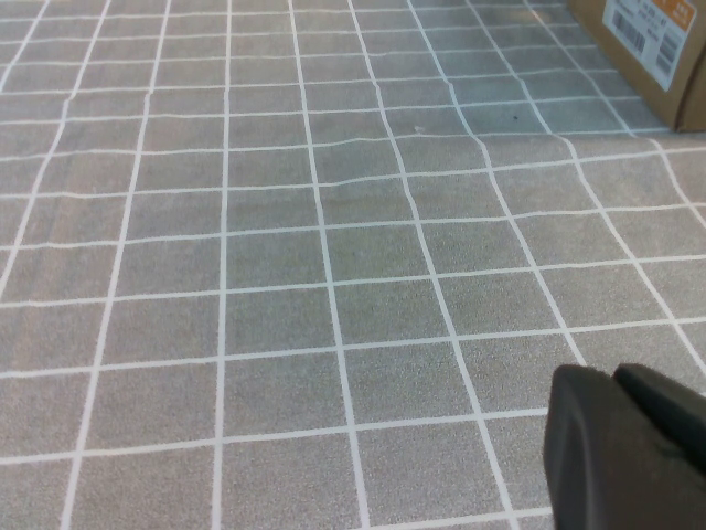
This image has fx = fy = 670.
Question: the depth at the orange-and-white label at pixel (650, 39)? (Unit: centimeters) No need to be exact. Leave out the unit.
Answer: 42

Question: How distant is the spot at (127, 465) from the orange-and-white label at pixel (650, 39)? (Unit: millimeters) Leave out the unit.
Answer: 389

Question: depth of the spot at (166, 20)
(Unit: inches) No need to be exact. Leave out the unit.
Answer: 20

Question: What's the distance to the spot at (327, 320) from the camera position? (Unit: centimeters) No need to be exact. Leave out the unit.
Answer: 29

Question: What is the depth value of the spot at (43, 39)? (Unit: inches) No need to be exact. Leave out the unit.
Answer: 19

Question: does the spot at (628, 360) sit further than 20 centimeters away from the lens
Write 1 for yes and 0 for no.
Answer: 1

